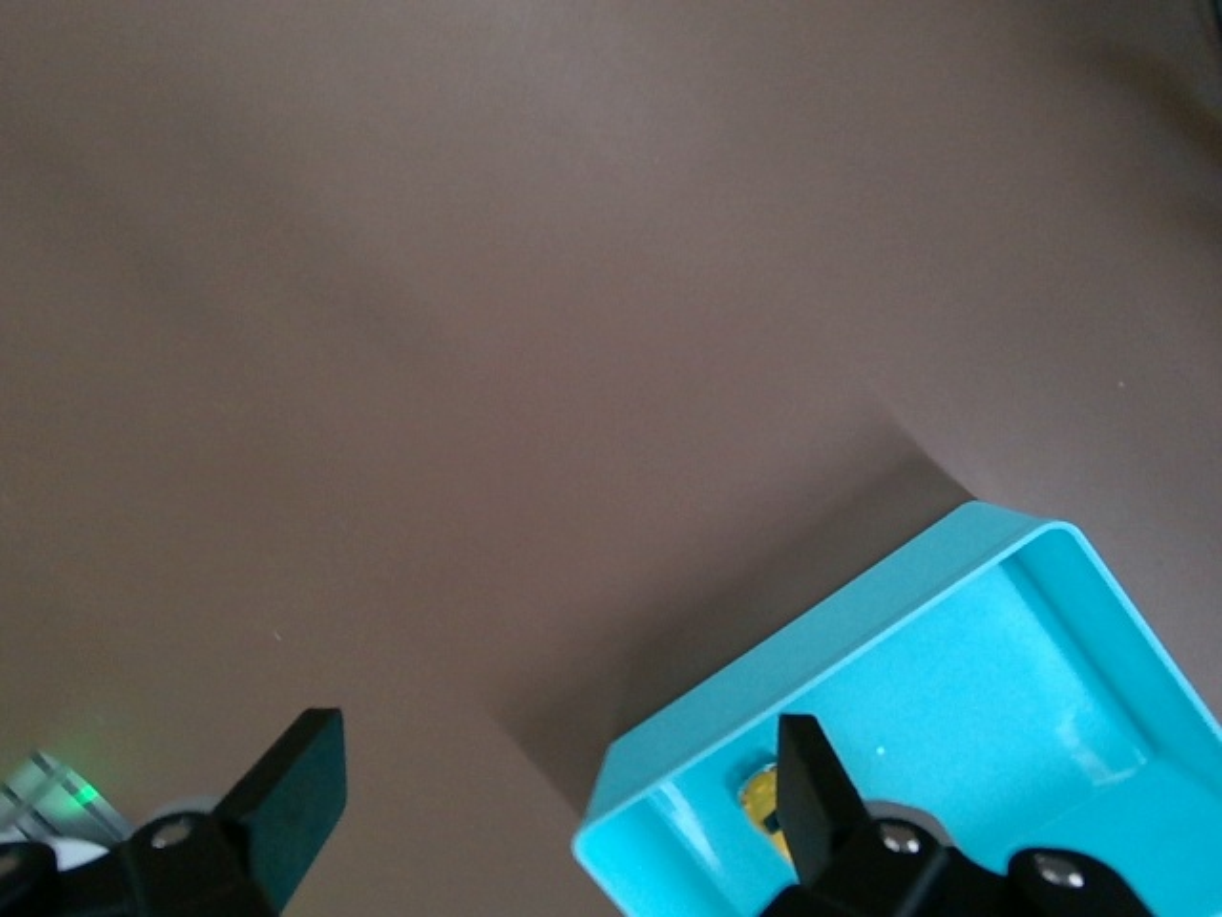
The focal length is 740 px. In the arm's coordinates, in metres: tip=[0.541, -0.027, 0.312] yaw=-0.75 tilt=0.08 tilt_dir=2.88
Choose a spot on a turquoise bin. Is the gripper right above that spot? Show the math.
Turquoise bin: pixel (990, 688)
Spot straight below the gripper: (630, 477)
Error right in the picture ≈ 0.235 m
Error up in the picture ≈ -0.141 m
Picture right, in the arm's axes = (cos(yaw), sin(yaw)) = (cos(-0.75), sin(-0.75)) = (0.732, -0.682)
Picture up, in the arm's axes = (-sin(yaw), cos(yaw)) = (0.682, 0.732)
Move = error right × picture right + error up × picture up = 0.235 × (0.732, -0.682) + (-0.141) × (0.682, 0.732) = (0.076, -0.263) m
Goal = tip + move = (0.541, -0.027) + (0.076, -0.263) = (0.617, -0.290) m
Length of the move = √(0.076² + (-0.263)²) = 0.274 m
Lined up (within 0.02 m)? 0.274 ≥ 0.02, so no
